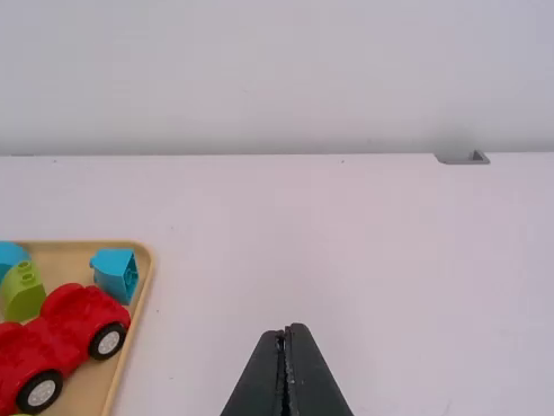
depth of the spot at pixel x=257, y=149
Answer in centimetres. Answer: The camera is 59.2 centimetres from the spot at pixel x=257, y=149.
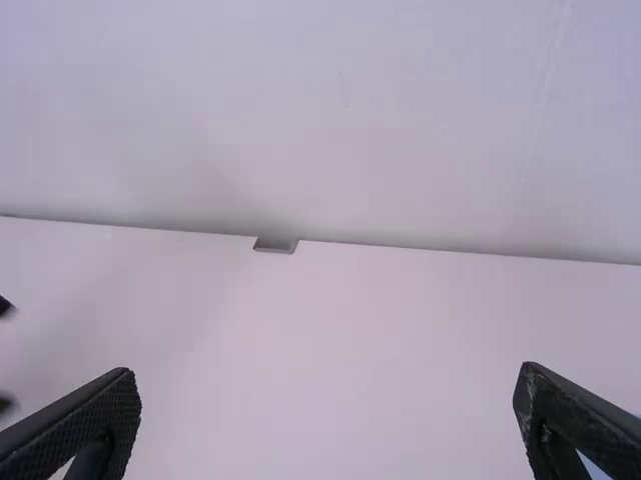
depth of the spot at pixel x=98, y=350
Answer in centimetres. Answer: The camera is 47.5 centimetres from the spot at pixel x=98, y=350.
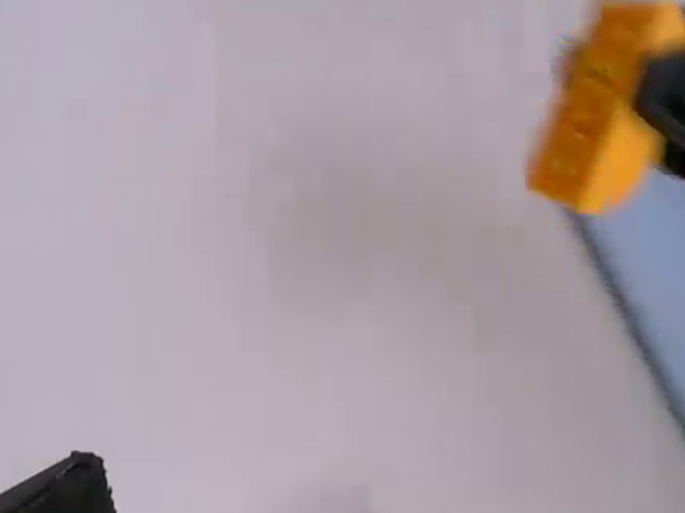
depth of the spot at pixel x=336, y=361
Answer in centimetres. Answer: The camera is 32.2 centimetres from the spot at pixel x=336, y=361.
